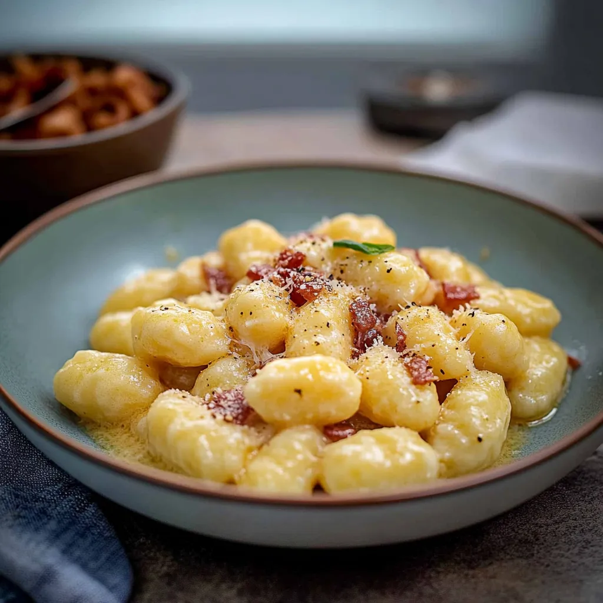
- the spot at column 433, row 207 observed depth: 0.573 meters
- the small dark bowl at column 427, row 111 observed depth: 0.754 meters
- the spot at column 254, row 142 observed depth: 0.783 meters
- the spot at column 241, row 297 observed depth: 0.437 meters
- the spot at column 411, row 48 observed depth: 0.994 meters
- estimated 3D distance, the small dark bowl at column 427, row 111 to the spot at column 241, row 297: 0.354 meters
